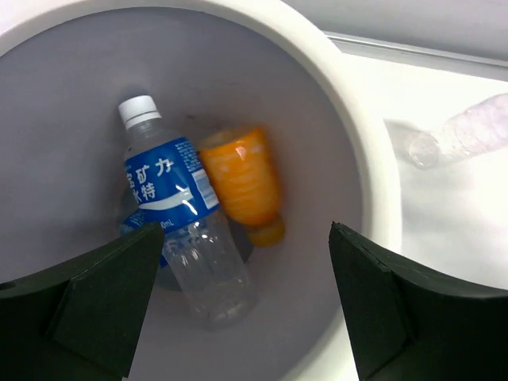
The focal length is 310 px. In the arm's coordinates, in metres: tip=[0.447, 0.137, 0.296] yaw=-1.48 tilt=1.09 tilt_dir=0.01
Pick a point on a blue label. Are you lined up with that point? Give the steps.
Blue label: at (173, 192)
Where the gripper would land if it went straight down: (227, 242)
Offset right in the picture ≈ -0.045 m
Offset up in the picture ≈ 0.037 m
Picture right, in the arm's axes = (cos(yaw), sin(yaw)) = (cos(-1.48), sin(-1.48)) = (0.091, -0.996)
Picture up, in the arm's axes = (-sin(yaw), cos(yaw)) = (0.996, 0.091)
Move = offset right * picture right + offset up * picture up = -0.045 * (0.091, -0.996) + 0.037 * (0.996, 0.091) = (0.033, 0.048) m
Target = tip + move = (0.447, 0.137) + (0.033, 0.048) = (0.480, 0.185) m
Length of the move = sqrt(0.033^2 + 0.048^2) = 0.058 m
Lined up (within 0.02 m)? 0.058 >= 0.02, so no
